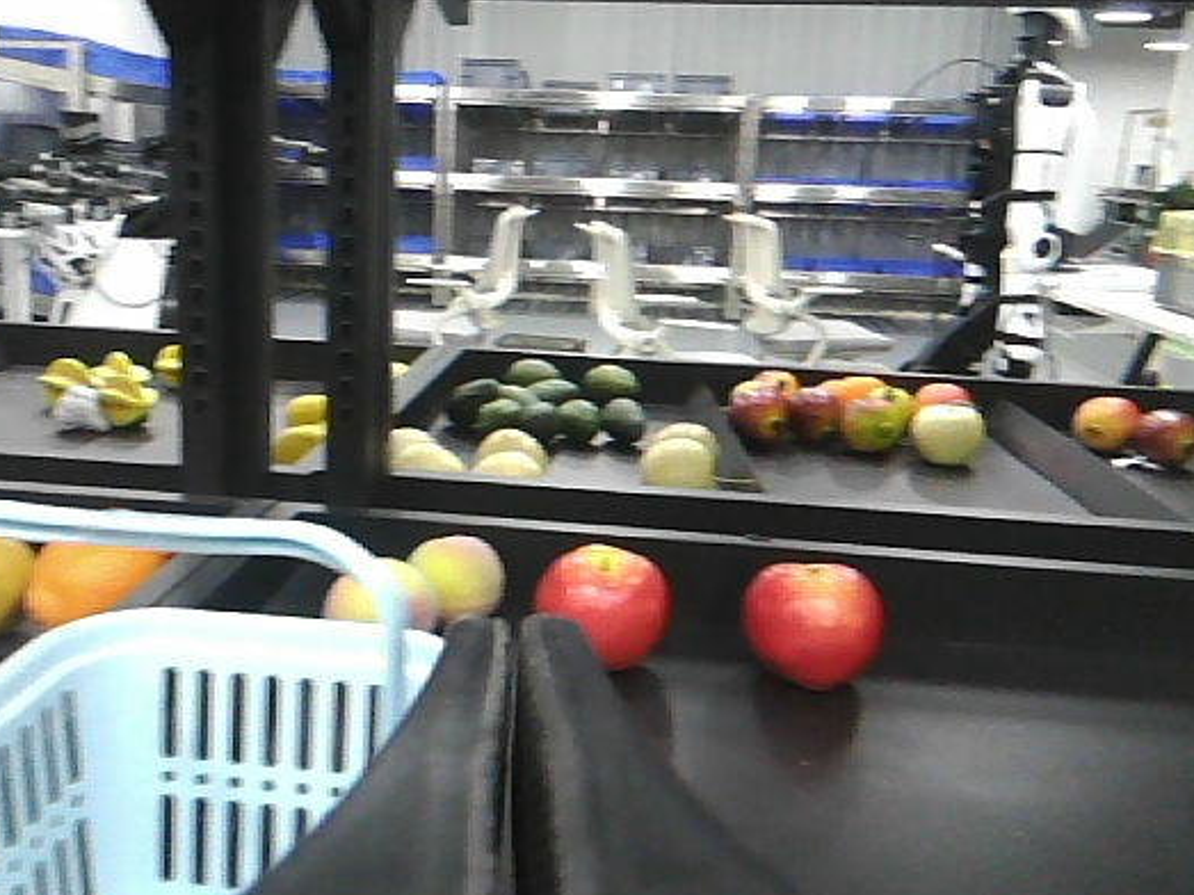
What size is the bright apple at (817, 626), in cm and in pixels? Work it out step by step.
Actual size ~ 9.4 cm
Opposite edges: (745, 626), (882, 626)
Size in the image = 882 - 745 = 137 px
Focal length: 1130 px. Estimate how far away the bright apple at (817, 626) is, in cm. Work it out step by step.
Distance from the camera = focal length * actual size / size in the image = 1130 * 9.4 / 137 = 77.5 cm
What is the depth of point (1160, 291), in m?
2.56
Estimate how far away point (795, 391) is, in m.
1.54
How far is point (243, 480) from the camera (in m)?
1.02
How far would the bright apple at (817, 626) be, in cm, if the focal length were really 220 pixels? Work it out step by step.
Distance from the camera = focal length * actual size / size in the image = 220 * 9.4 / 137 = 15.1 cm
